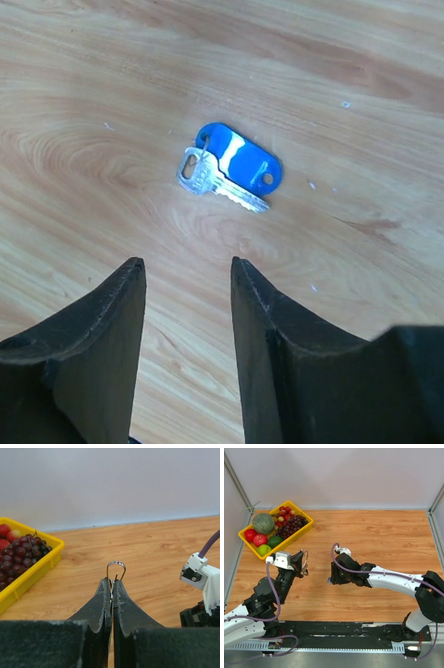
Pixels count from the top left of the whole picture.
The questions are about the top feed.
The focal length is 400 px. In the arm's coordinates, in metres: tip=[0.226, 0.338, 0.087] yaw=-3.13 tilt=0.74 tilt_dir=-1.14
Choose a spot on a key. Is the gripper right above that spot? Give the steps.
Key: pixel (212, 181)
Spot straight below the gripper: (226, 226)
Gap right in the image ≈ -0.008 m
Gap up in the image ≈ 0.024 m
Image right, in the arm's axes = (cos(yaw), sin(yaw)) = (cos(-3.13), sin(-3.13)) = (-1.000, -0.012)
Image up, in the arm's axes = (-sin(yaw), cos(yaw)) = (0.012, -1.000)
Move = gap right × image right + gap up × image up = -0.008 × (-1.000, -0.012) + 0.024 × (0.012, -1.000) = (0.008, -0.024) m
Goal = tip + move = (0.226, 0.338) + (0.008, -0.024) = (0.234, 0.314) m
Distance to move = √(0.008² + (-0.024)²) = 0.025 m
Lined up (within 0.02 m)? 0.025 ≥ 0.02, so no
